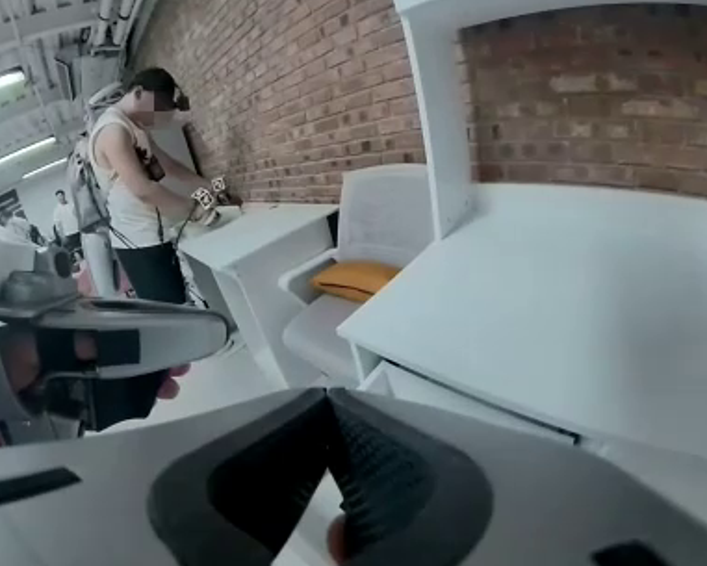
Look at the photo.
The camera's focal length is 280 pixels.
### In this picture, how far from the camera is the person located at <140, 190>?
(A) 55.4 centimetres
(B) 90.6 centimetres
(C) 33.8 centimetres
B

### Of the two, the surface at <453, 323> and the surface at <459, 77>, which is closest to the camera?
(A) the surface at <453, 323>
(B) the surface at <459, 77>
A

### Quick check: how far is the person located at <140, 190> from the surface at <349, 91>?
(A) 56.3 centimetres
(B) 91.8 centimetres
(C) 34.6 centimetres
B

### What's the depth of the surface at <587, 208> in this frame?
(A) 58.2 centimetres
(B) 30.6 centimetres
(C) 110.5 centimetres
A

### How far would I have to move to get from the surface at <292, 279> to the surface at <459, 77> in a straight line?
(A) 161.8 centimetres
(B) 47.9 centimetres
(C) 88.1 centimetres
(D) 297.3 centimetres
C

